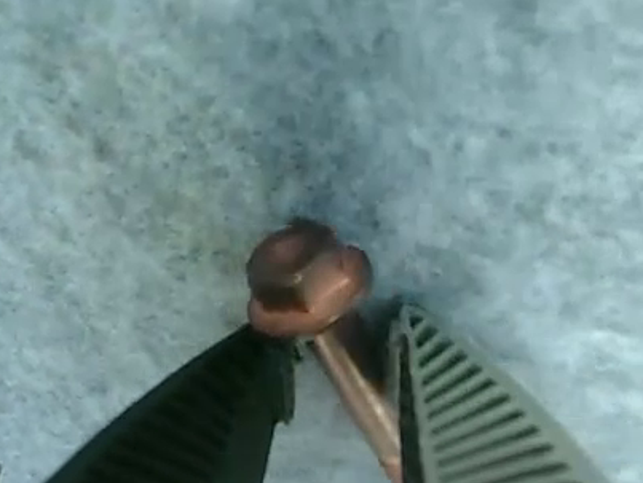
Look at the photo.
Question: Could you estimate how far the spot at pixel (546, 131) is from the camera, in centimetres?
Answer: 9.1 cm

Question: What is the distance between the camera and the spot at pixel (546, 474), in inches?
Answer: 3.4 in

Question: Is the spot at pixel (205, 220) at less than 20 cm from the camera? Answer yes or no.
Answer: Yes

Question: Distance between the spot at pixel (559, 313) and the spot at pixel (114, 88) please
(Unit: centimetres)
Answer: 7.8 cm

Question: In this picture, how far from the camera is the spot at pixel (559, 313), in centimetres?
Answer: 10.7 cm

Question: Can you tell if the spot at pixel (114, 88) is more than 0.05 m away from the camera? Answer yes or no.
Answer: Yes

